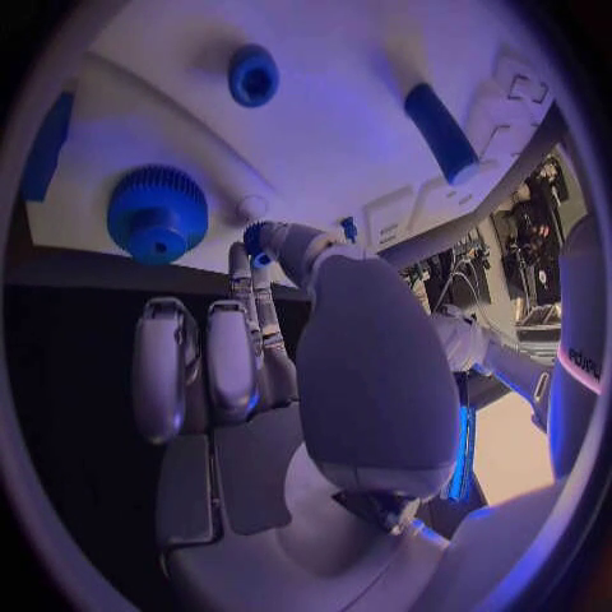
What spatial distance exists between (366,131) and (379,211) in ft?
0.338

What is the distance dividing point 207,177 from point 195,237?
0.099ft

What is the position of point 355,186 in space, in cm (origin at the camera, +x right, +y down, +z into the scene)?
(4.3, -7.5, 11.9)

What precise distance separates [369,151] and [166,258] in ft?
0.440

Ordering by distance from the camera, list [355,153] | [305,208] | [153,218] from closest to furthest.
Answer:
[153,218] → [355,153] → [305,208]

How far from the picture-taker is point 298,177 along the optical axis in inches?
3.89

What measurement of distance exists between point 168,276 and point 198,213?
126 mm

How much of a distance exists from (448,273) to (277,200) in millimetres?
929

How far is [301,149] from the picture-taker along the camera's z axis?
79mm

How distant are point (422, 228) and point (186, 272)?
0.356 m

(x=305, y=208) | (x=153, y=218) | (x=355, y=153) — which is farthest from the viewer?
(x=305, y=208)

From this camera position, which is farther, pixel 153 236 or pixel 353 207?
pixel 353 207

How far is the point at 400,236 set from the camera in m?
0.252

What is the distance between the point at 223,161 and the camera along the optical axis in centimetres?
7.1

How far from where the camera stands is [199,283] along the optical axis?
0.678 ft

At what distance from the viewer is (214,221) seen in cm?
11.1

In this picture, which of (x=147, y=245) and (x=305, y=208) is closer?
(x=147, y=245)

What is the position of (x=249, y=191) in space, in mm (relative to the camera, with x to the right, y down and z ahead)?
(-32, -58, 98)

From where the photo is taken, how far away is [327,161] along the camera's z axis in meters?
0.090

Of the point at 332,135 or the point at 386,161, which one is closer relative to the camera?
the point at 332,135

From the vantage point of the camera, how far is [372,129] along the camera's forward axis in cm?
7.0

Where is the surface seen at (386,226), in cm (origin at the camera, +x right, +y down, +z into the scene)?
(11.4, -8.3, 20.1)

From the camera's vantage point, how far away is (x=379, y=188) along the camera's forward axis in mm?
127
